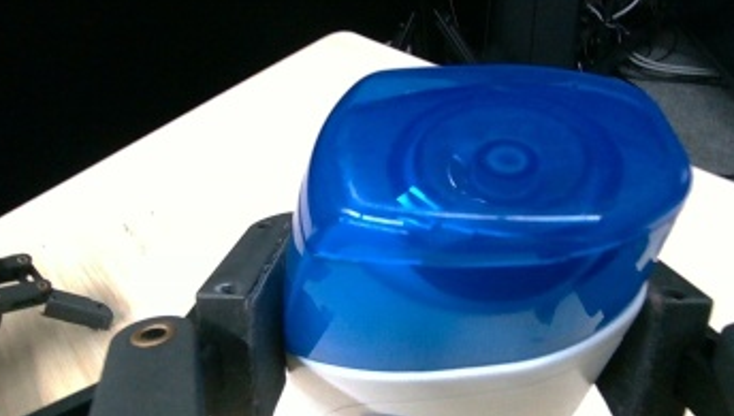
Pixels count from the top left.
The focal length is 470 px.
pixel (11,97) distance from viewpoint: 794 millimeters
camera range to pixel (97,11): 813 millimeters
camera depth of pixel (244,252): 82 millimeters
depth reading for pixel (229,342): 70 millimeters
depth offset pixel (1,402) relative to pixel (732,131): -947 millimeters
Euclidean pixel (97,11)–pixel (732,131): 1561 millimeters
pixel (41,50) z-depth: 788 millimeters
